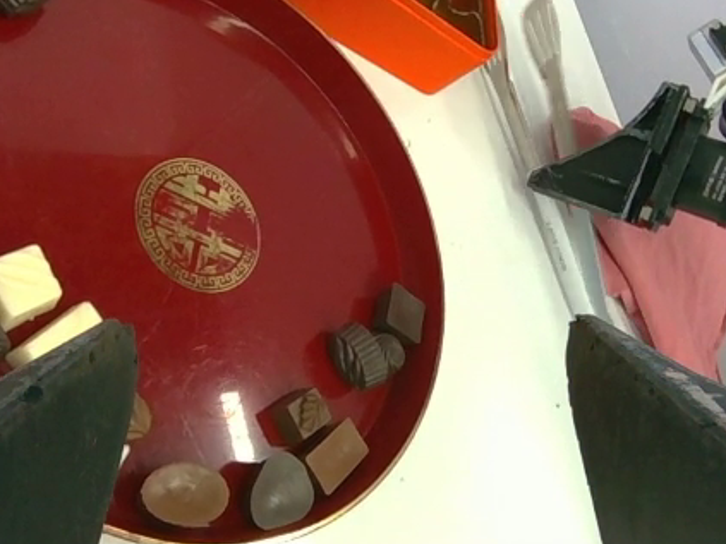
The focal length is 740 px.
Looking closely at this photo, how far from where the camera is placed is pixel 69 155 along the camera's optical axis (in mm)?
324

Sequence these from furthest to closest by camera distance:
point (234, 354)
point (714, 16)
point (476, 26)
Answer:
point (714, 16)
point (476, 26)
point (234, 354)

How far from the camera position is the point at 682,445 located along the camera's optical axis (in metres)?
0.097

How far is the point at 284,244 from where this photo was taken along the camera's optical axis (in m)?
0.395

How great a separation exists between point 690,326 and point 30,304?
1.838ft

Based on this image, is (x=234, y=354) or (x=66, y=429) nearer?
(x=66, y=429)

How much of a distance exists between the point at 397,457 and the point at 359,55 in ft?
0.909

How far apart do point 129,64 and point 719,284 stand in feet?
1.976

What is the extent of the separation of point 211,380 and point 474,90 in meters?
0.357

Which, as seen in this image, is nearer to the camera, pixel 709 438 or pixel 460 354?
pixel 709 438

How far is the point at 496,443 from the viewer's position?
18.53 inches

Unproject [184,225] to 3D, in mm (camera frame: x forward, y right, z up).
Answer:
(354, -86, 22)

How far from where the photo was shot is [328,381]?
1.258 feet

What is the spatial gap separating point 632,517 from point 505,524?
0.357 m

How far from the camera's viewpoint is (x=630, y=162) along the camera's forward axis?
0.526 meters

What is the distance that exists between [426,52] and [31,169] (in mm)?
287

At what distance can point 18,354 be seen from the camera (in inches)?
10.61

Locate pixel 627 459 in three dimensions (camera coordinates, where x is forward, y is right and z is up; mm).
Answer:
(116, 41, -29)

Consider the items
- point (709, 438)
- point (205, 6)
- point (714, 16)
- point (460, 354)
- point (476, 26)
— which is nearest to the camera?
point (709, 438)

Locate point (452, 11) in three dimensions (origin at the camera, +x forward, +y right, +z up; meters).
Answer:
(0.527, 0.064, 0.189)

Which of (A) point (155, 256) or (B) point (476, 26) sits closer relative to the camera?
(A) point (155, 256)

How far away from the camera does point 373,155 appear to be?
0.461m

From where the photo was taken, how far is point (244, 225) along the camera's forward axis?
1.248 ft
